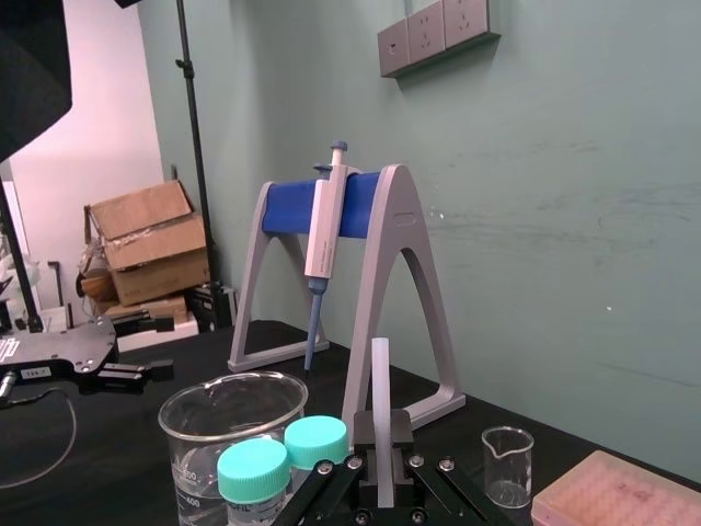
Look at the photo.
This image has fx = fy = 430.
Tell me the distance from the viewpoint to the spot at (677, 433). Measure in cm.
58.3

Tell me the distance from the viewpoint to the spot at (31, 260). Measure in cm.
133.9

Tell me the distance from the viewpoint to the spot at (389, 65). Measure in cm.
86.6

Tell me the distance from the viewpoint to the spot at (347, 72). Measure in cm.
103.4

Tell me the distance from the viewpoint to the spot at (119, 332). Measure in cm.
43.7

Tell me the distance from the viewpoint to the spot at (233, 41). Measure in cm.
152.4

